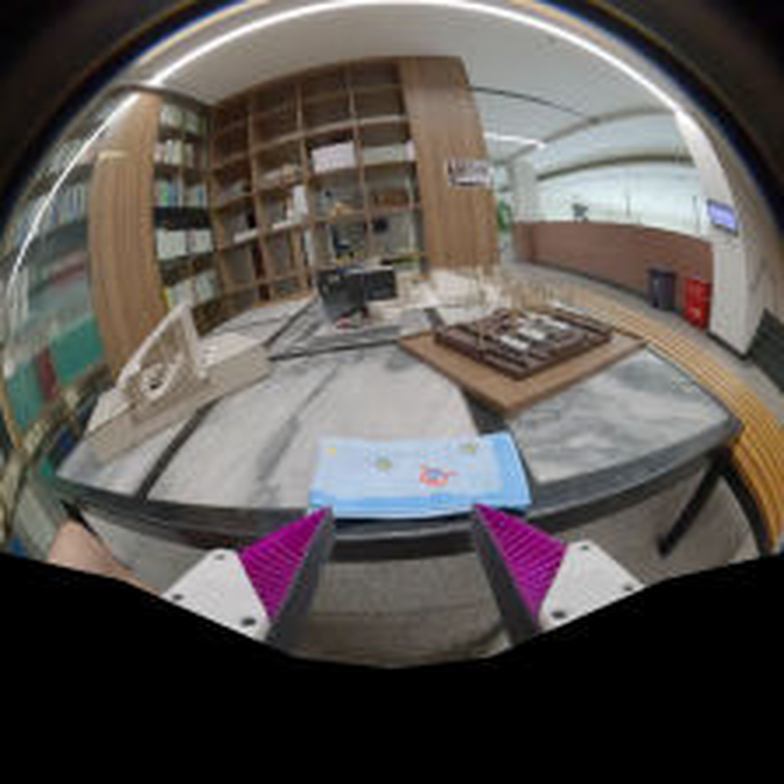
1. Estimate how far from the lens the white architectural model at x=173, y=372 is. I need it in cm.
57.1 cm
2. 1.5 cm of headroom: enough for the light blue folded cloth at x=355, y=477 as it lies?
nope
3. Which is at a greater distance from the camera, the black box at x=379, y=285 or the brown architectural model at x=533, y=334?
the black box
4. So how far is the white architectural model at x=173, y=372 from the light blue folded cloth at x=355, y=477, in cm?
53.0 cm
